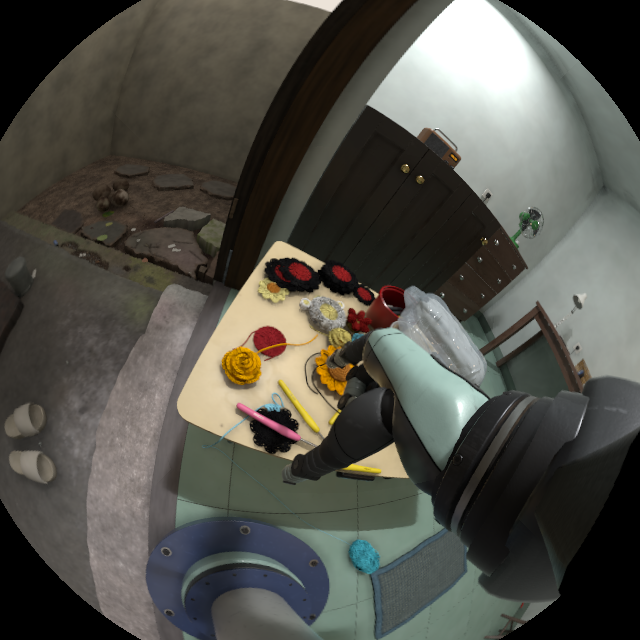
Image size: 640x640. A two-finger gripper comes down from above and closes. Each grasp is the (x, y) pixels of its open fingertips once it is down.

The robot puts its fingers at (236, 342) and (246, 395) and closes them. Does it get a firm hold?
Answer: Yes

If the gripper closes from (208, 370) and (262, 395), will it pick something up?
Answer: No

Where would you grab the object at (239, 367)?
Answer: [[215, 355], [267, 378]]

